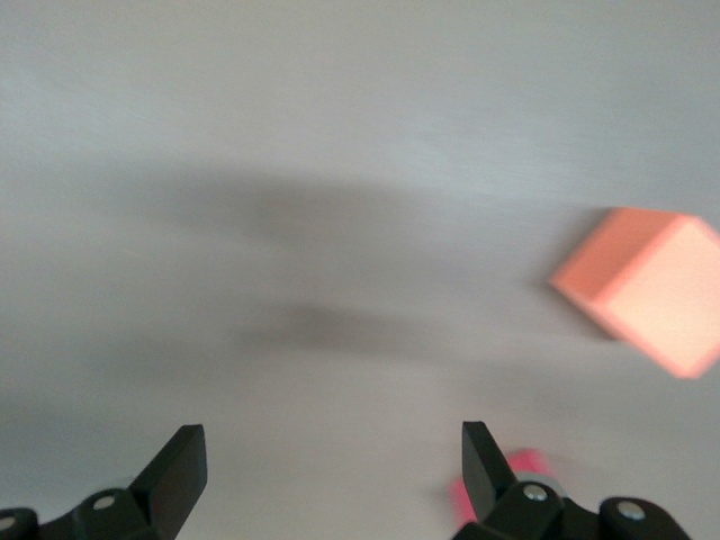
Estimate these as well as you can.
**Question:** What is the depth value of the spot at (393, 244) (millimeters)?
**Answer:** about 272 millimeters

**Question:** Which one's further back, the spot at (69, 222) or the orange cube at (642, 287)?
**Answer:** the spot at (69, 222)

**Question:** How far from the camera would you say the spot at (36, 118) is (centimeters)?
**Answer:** about 27.0 centimeters

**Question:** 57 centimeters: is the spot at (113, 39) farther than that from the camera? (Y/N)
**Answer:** N

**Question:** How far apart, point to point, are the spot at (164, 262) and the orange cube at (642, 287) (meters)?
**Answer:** about 0.275 meters

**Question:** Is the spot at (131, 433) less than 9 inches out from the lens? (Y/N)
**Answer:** N

